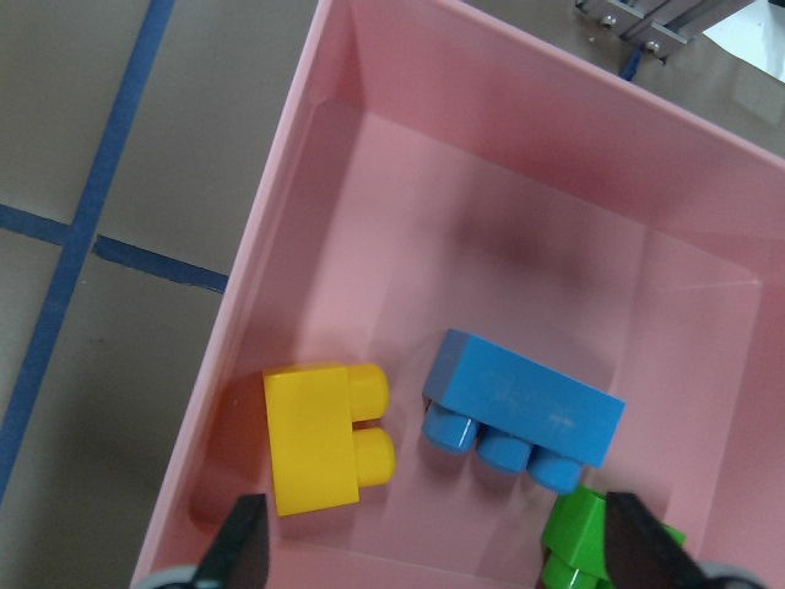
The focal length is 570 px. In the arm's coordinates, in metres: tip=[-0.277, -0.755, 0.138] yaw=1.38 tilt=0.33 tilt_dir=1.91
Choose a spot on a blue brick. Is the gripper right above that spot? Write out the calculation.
Blue brick: at (528, 411)
Spot straight below the gripper: (356, 430)
Error right in the picture ≈ 0.084 m
Error up in the picture ≈ 0.006 m
Picture right, in the arm's axes = (cos(yaw), sin(yaw)) = (cos(1.38), sin(1.38)) = (0.190, 0.982)
Picture up, in the arm's axes = (-sin(yaw), cos(yaw)) = (-0.982, 0.190)
Move = error right × picture right + error up × picture up = 0.084 × (0.190, 0.982) + 0.006 × (-0.982, 0.190) = (0.010, 0.084) m
New position = tip + move = (-0.277, -0.755) + (0.010, 0.084) = (-0.267, -0.671) m
Distance to move = √(0.010² + 0.084²) = 0.085 m
Lined up (within 0.02 m)? 0.085 ≥ 0.02, so no
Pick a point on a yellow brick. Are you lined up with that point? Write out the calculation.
Yellow brick: at (317, 443)
Spot straight below the gripper: (356, 430)
Error right in the picture ≈ -0.020 m
Error up in the picture ≈ -0.003 m
Picture right, in the arm's axes = (cos(yaw), sin(yaw)) = (cos(1.38), sin(1.38)) = (0.190, 0.982)
Picture up, in the arm's axes = (-sin(yaw), cos(yaw)) = (-0.982, 0.190)
Move = error right × picture right + error up × picture up = -0.020 × (0.190, 0.982) + (-0.003) × (-0.982, 0.190) = (-0.001, -0.020) m
New position = tip + move = (-0.277, -0.755) + (-0.001, -0.020) = (-0.278, -0.775) m
Distance to move = √((-0.001)² + (-0.020)²) = 0.02002 m
Lined up (within 0.02 m)? 0.02002 ≥ 0.02, so no
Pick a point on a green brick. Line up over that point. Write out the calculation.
Green brick: at (589, 534)
Spot straight below the gripper: (356, 430)
Error right in the picture ≈ 0.120 m
Error up in the picture ≈ -0.059 m
Picture right, in the arm's axes = (cos(yaw), sin(yaw)) = (cos(1.38), sin(1.38)) = (0.190, 0.982)
Picture up, in the arm's axes = (-sin(yaw), cos(yaw)) = (-0.982, 0.190)
Move = error right × picture right + error up × picture up = 0.120 × (0.190, 0.982) + (-0.059) × (-0.982, 0.190) = (0.081, 0.107) m
New position = tip + move = (-0.277, -0.755) + (0.081, 0.107) = (-0.196, -0.648) m
Distance to move = √(0.081² + 0.107²) = 0.134 m
Lined up already (within 0.02 m)? 0.134 ≥ 0.02, so no
